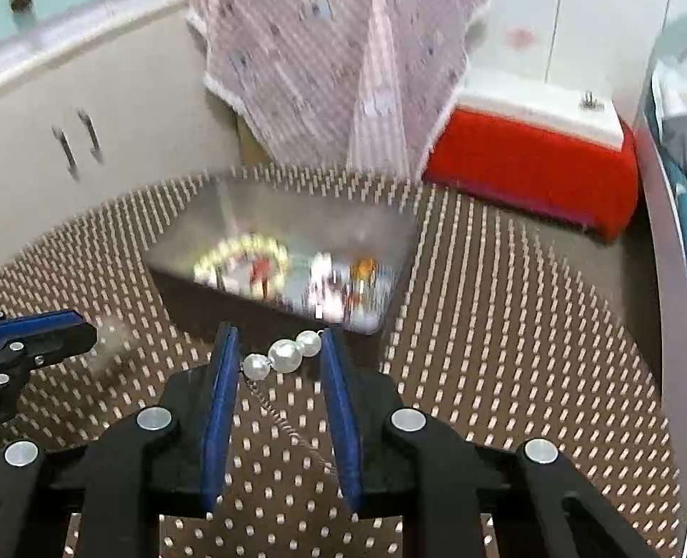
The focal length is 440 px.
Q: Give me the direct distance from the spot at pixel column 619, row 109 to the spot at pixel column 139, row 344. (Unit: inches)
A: 65.7 in
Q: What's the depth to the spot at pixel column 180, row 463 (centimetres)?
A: 6.8 cm
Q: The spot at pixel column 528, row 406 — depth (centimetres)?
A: 25.0 cm
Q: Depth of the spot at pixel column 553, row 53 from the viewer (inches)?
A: 50.2 in
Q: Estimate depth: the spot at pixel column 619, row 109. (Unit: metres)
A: 1.295 m
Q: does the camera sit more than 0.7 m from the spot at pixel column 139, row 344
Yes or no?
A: no
